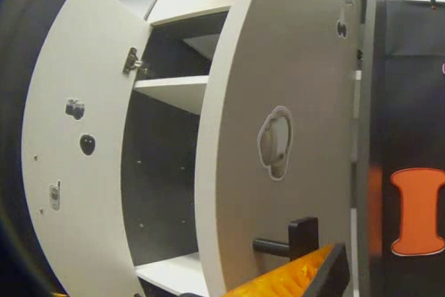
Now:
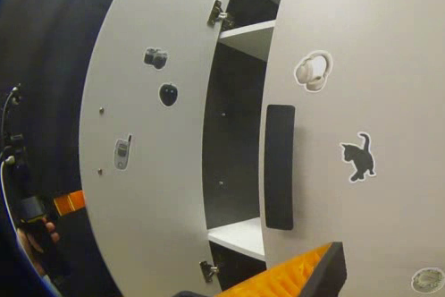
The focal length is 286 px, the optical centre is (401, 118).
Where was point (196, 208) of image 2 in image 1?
[122, 248]
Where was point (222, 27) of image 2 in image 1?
[137, 76]
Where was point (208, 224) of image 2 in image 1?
[134, 261]
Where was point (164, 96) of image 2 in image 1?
[84, 145]
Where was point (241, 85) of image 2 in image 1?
[155, 132]
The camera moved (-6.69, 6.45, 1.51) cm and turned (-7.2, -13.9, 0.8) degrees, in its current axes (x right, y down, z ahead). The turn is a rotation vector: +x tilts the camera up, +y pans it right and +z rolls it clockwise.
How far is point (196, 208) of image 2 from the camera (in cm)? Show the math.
Same point in image 1: (122, 248)
Lens distortion: too large to triangulate
Depth ≈ 44.9 cm
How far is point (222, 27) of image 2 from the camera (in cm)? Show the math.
Same point in image 1: (137, 76)
Lens distortion: too large to triangulate
Depth ≈ 51.3 cm
